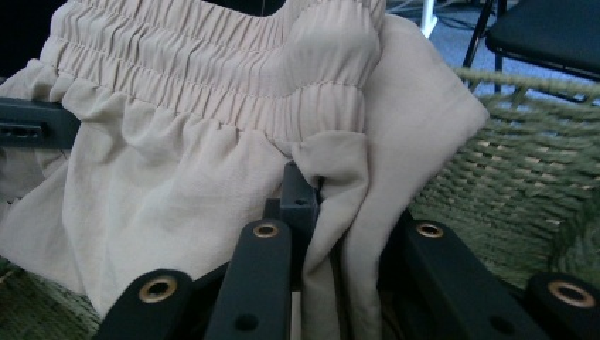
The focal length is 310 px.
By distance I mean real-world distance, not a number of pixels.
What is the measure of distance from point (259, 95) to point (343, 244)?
0.08m

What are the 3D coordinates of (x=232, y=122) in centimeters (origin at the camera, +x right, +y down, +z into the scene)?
(-2.8, -2.0, 13.1)

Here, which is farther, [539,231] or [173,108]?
[539,231]

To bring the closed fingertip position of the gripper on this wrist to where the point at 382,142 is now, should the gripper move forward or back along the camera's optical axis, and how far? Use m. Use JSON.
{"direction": "back", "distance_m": 0.032}

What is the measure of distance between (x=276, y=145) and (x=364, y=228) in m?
0.06

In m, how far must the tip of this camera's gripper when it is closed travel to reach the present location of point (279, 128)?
0.03

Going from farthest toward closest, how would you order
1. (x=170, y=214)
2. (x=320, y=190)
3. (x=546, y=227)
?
(x=546, y=227)
(x=170, y=214)
(x=320, y=190)

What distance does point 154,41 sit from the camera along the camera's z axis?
0.486ft

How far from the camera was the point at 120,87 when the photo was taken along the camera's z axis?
0.15 meters

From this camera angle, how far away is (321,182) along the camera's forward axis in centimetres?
8.5

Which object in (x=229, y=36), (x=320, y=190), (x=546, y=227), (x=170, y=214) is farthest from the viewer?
(x=546, y=227)

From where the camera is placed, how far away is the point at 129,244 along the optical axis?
0.13 meters

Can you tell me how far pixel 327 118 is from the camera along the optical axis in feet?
0.28

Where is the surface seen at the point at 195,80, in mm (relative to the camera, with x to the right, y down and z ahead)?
(-49, -42, 144)

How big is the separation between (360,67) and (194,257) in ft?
0.28

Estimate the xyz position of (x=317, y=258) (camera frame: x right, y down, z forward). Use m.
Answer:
(0.004, 0.022, 0.076)

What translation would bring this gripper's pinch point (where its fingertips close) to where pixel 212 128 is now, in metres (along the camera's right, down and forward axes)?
(-0.046, -0.024, 0.019)

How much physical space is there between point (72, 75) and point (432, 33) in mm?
1748

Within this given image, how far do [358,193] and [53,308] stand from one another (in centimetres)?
29.0

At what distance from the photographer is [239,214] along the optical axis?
0.364ft

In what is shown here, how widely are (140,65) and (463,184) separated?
0.21 meters

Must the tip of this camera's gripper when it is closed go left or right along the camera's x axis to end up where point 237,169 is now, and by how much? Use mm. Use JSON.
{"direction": "left", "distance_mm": 32}

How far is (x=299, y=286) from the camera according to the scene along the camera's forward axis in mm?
75

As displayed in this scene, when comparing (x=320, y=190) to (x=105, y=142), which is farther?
(x=105, y=142)

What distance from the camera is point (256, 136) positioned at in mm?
121

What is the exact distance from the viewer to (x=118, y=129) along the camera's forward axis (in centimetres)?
15.6

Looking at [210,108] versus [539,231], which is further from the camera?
[539,231]
